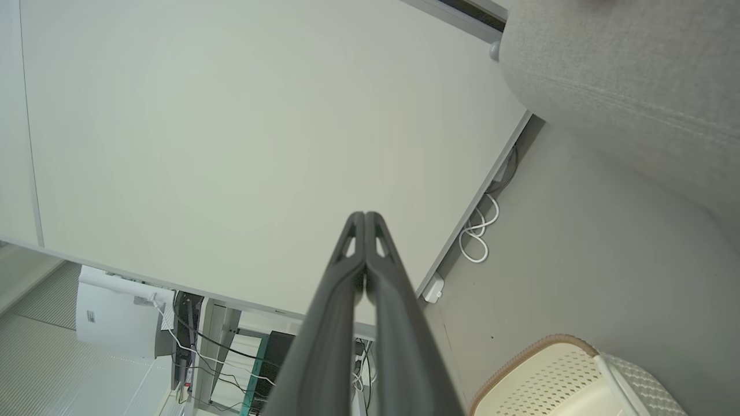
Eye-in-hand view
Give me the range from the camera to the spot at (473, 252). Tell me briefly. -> In camera coordinates, the spot at (473, 252) has a depth of 87.3 centimeters.
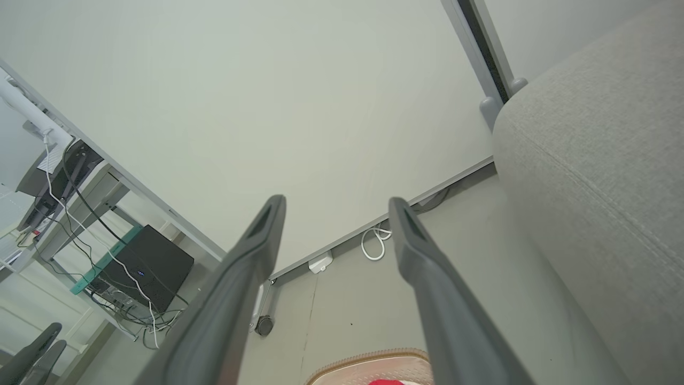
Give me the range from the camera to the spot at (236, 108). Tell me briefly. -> In camera coordinates, the spot at (236, 108) has a depth of 69.0 centimeters.
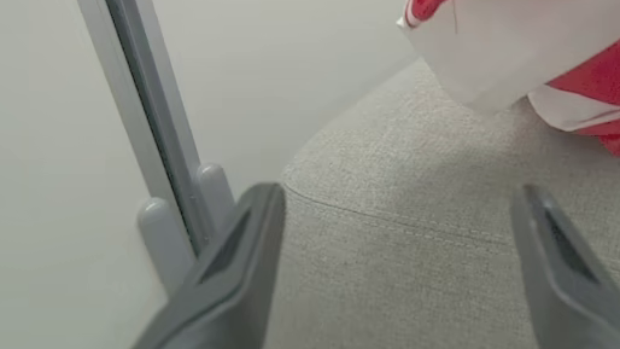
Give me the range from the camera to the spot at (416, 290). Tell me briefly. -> In camera coordinates, the spot at (416, 290) has a depth of 33.6 centimeters.
